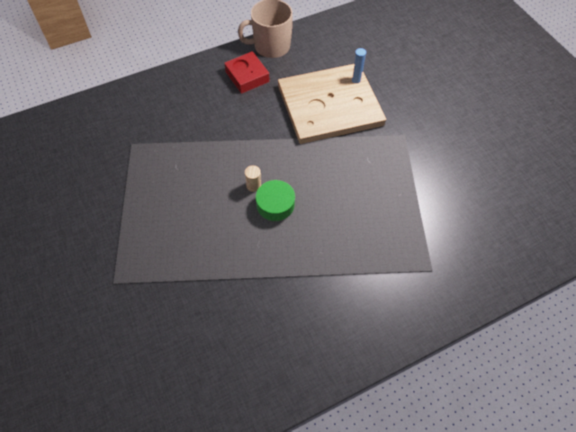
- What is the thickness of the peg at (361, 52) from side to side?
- 17 millimeters
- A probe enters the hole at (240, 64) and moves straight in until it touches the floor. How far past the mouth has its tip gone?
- 6 millimeters
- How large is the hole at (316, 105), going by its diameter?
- 31 millimeters
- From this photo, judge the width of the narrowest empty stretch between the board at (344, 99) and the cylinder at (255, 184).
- 101 millimeters
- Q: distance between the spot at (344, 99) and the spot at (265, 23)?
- 232 millimeters
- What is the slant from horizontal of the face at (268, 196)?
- 0 degrees
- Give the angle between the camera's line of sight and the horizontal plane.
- 60 degrees
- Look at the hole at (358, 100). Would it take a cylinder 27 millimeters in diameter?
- no
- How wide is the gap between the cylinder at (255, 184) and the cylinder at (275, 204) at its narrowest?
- 9 millimeters
